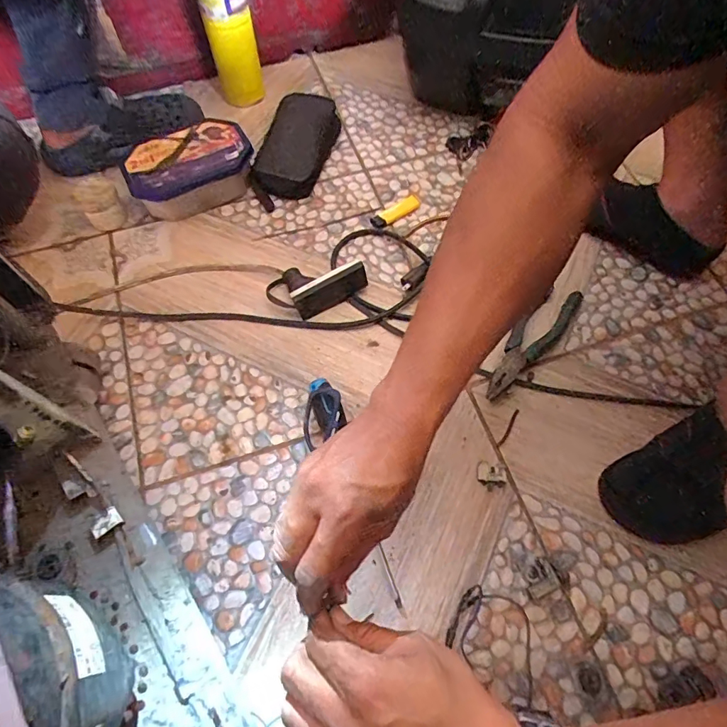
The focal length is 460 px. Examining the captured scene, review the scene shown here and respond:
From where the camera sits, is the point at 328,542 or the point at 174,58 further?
the point at 174,58

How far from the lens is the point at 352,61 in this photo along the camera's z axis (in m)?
0.91

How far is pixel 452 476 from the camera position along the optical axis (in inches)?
20.68

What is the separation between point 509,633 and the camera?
0.46m

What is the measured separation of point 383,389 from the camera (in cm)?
34.8

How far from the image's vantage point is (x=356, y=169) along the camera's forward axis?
0.77 metres

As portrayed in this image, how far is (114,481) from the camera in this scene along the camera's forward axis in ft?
1.41

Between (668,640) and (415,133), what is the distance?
782 mm

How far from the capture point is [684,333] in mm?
623

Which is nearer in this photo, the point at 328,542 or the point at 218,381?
the point at 328,542

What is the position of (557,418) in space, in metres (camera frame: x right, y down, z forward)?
(0.240, 0.069, 0.574)

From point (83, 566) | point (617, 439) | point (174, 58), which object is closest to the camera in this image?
point (83, 566)

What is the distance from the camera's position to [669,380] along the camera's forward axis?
59.2 centimetres

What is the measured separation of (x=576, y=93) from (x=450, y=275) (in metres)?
0.14

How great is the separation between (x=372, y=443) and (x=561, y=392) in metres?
0.36

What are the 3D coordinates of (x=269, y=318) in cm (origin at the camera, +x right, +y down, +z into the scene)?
(-12.8, -6.1, 63.0)

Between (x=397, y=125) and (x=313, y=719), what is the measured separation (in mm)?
835

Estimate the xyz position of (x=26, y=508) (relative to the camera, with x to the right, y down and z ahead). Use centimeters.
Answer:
(-30.2, 13.0, 41.6)

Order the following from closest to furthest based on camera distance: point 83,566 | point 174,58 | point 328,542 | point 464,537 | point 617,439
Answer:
point 328,542, point 83,566, point 464,537, point 617,439, point 174,58

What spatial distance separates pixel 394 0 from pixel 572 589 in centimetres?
100.9

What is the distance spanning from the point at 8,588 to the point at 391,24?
1040 mm

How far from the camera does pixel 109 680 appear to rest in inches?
12.14

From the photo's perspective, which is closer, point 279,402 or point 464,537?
point 464,537
